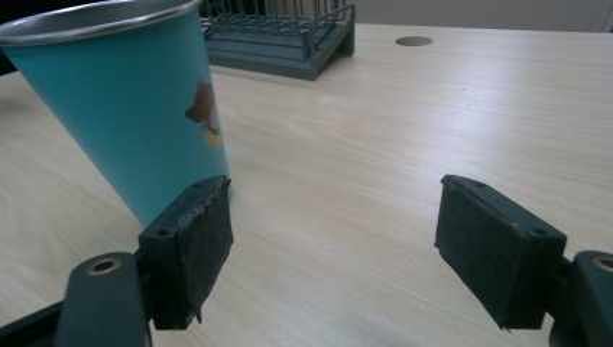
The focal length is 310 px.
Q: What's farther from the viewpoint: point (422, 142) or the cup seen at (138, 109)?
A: Point (422, 142) is further away.
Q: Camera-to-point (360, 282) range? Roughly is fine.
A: It's about 15 cm away.
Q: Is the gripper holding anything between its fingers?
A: No, it's empty.
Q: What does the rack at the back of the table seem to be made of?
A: Its upper part looks like metal wire, on a dark grey base.
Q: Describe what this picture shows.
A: An open black gripper is above a light wood-look table, with a teal cup on the left and a dark rack behind it.
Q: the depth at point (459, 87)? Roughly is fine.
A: Around 30 cm.
